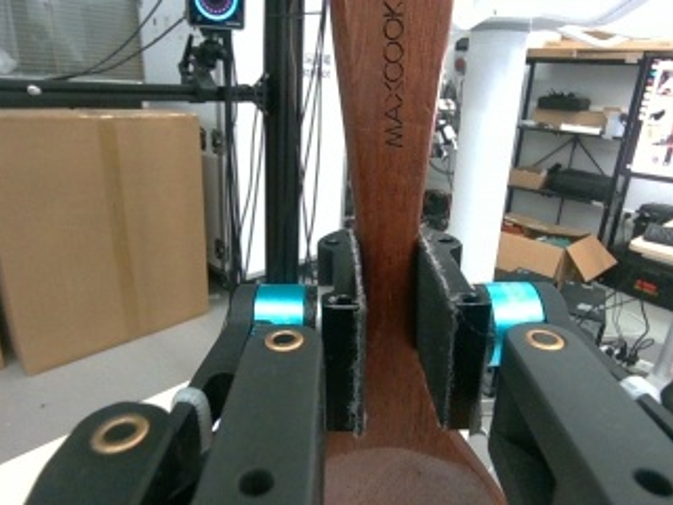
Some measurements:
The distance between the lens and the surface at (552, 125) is 2.52 meters.
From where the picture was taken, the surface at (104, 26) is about 2.43 meters away.
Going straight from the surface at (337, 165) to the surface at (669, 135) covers 1.54 meters.
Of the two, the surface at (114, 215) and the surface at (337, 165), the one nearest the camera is the surface at (114, 215).
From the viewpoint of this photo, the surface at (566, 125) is 2.46 meters away.
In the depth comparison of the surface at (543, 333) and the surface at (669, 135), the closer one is the surface at (543, 333).
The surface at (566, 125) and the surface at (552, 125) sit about 0.08 meters from each other.
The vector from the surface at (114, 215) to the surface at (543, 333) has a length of 1.78 meters.
